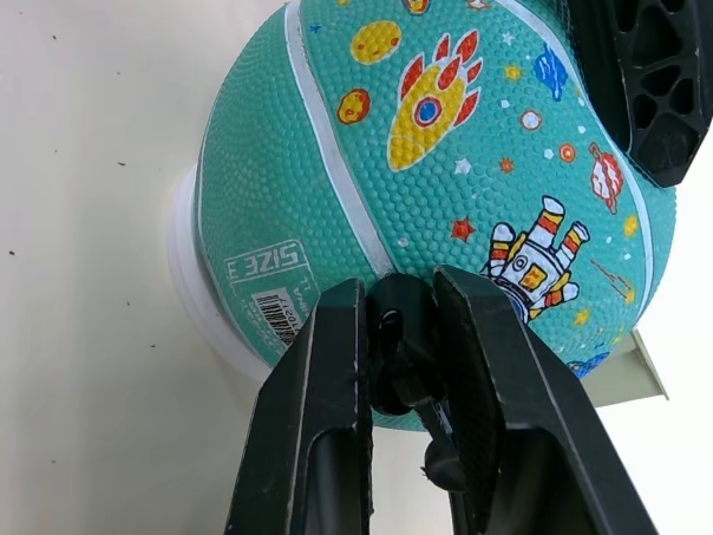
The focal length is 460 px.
Between the pebbled teal ball @ (446, 169) and the spot at (50, 193), the one closer to the camera is the pebbled teal ball @ (446, 169).
The 3D distance between the spot at (561, 261) and the pebbled teal ball @ (446, 169) comes to 3.3 cm.
Depth-wise, of the spot at (41, 410) and the spot at (561, 261), the nearer is the spot at (561, 261).
The distance from the camera to the spot at (545, 176) is 9.8 cm.
From the lens, the spot at (488, 267) is about 9.7 cm away.
Relative to the camera, the spot at (503, 7) sits at a depth of 10.1 cm.
The camera is separated from the spot at (406, 357) by 8.3 cm.
